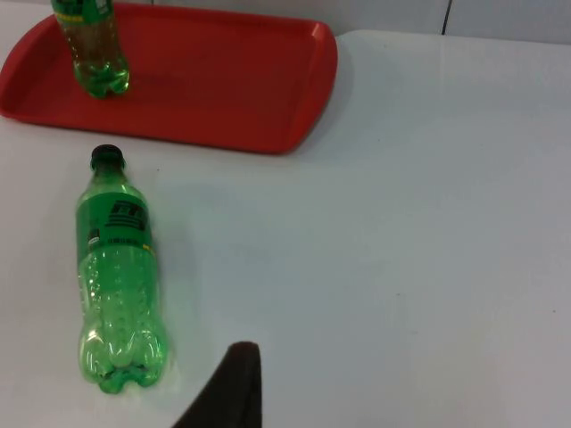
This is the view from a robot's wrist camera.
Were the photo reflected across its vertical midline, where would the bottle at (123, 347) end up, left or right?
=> right
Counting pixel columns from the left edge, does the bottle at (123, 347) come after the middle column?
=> no
